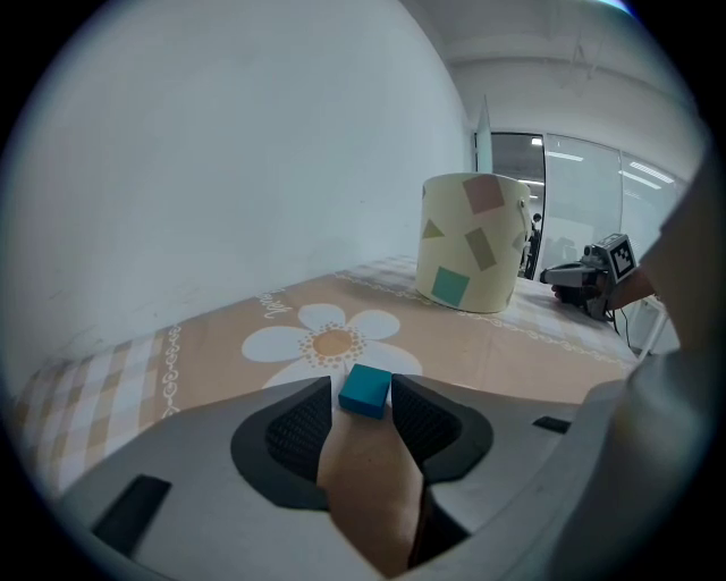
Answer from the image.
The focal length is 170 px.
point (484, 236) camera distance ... 7in
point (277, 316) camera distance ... 8in
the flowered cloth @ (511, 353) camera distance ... 5in
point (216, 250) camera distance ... 8in
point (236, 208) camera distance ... 9in
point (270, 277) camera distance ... 12in
